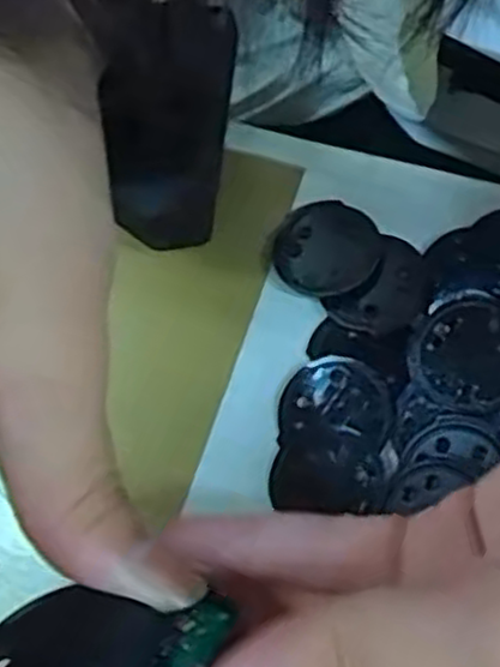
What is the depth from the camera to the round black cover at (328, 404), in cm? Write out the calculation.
Edge pixels: (277, 409), (393, 409)
True size parallel to the image plane: about 3.0 cm
Size in pixels = 393 - 277 = 116 px
Focal length: about 860 px
Depth = focal length * true size / size in pixels = 860 * 3.0 / 116 = 22.2 cm
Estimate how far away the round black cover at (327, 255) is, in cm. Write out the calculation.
Edge pixels: (270, 249), (383, 249)
True size parallel to the image plane: about 3.1 cm
Size in pixels = 383 - 270 = 113 px
Depth = focal length * true size / size in pixels = 860 * 3.1 / 113 = 23.6 cm
